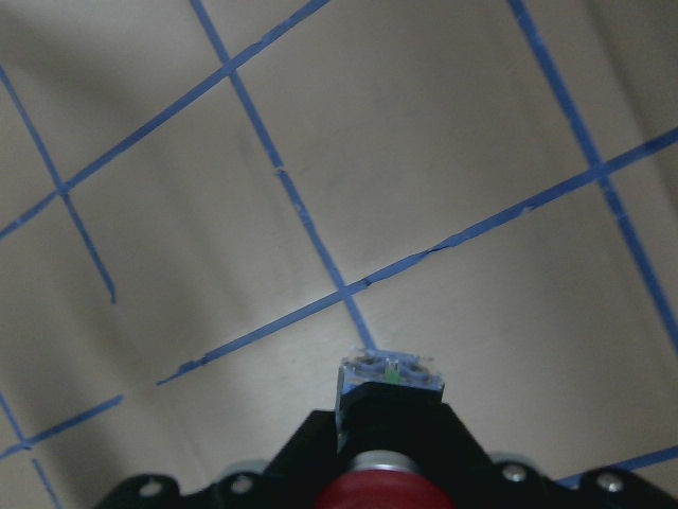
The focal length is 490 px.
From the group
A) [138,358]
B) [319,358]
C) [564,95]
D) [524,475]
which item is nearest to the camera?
[524,475]

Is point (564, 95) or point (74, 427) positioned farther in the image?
point (74, 427)

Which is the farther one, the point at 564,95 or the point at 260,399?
the point at 260,399

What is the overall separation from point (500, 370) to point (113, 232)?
1.382 ft

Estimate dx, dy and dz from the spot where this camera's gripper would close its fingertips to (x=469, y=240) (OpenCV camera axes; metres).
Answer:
(0.097, -0.070, 0.266)

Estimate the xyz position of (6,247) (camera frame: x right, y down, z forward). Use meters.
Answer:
(-0.403, -0.004, 0.581)

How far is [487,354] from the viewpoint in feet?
1.439

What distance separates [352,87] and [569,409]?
1.117 ft

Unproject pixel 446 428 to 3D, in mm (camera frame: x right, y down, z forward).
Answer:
(28, 50, 137)

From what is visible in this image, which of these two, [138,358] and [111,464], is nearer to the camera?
[138,358]

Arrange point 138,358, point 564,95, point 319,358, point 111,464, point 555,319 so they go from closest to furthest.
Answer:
point 564,95, point 555,319, point 319,358, point 138,358, point 111,464

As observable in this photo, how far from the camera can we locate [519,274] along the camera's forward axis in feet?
1.374

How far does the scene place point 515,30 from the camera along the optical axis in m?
0.387

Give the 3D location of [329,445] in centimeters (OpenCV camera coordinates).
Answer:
(-0.4, 5.1, 12.9)

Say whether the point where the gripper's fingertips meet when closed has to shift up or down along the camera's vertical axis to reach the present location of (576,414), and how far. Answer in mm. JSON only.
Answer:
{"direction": "down", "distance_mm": 82}

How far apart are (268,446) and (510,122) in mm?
401

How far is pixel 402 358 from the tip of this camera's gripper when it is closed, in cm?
3.4

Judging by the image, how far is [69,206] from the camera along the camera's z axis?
545mm

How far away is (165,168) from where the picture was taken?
501mm

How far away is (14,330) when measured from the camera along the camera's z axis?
0.601m

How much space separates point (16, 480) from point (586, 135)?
2.593ft

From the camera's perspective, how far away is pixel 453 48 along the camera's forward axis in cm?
40.2

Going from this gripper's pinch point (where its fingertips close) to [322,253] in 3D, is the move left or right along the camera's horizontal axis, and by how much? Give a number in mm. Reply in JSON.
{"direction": "left", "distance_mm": 32}

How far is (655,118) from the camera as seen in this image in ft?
1.213

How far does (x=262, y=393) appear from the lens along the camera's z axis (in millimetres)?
514

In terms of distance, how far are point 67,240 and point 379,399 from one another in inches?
20.28

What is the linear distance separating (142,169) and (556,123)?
39.8cm
